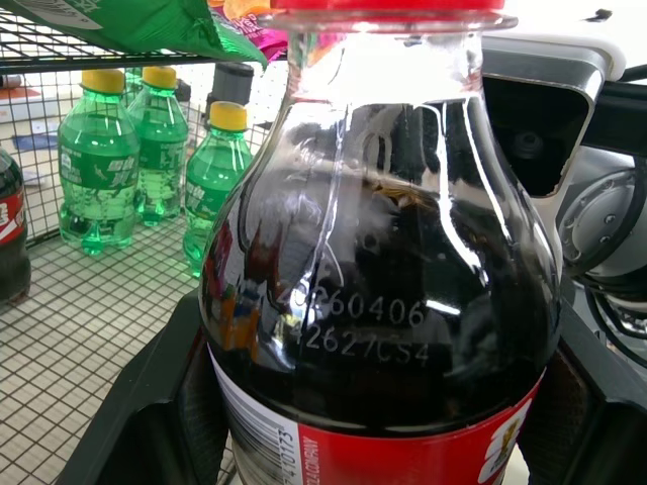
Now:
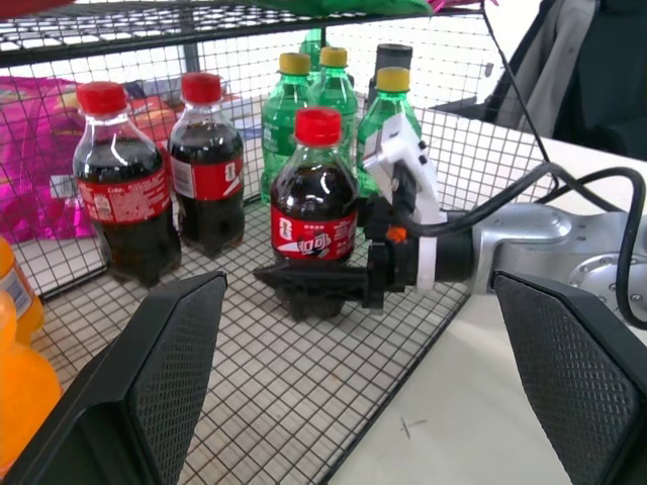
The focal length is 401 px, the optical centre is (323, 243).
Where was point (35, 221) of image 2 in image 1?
out of view
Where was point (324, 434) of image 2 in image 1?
out of view
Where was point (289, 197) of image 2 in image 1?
moved
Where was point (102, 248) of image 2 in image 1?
out of view
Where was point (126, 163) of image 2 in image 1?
out of view
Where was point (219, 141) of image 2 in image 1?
out of view
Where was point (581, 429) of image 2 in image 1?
on the gripper
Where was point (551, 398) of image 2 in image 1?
on the gripper
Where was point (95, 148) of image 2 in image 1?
out of view
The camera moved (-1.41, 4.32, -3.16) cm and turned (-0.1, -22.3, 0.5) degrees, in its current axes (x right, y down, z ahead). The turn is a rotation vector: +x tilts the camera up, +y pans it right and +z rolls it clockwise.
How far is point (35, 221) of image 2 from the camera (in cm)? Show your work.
Same point in image 1: out of view, so can't triangulate
Estimated depth ≈ 37.2 cm
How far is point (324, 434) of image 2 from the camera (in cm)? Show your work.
Same point in image 1: out of view, so can't triangulate
Estimated depth ≈ 23.8 cm
